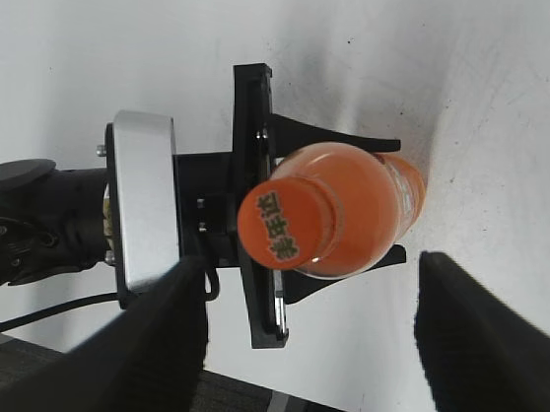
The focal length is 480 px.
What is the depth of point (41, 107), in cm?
46.4
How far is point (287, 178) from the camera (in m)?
0.150
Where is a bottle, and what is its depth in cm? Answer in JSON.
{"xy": [329, 213], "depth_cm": 15.4}
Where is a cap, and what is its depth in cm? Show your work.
Location: (286, 223)
Edge pixels: (242, 243), (329, 200)
Apparent size = sqrt((329 - 242)^2 + (243 - 200)^2) = 97 px
Real size: about 3.1 cm
Depth = focal length * real size / apparent size = 480 * 3.1 / 97 = 15.3 cm
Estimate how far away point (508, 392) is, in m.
0.070
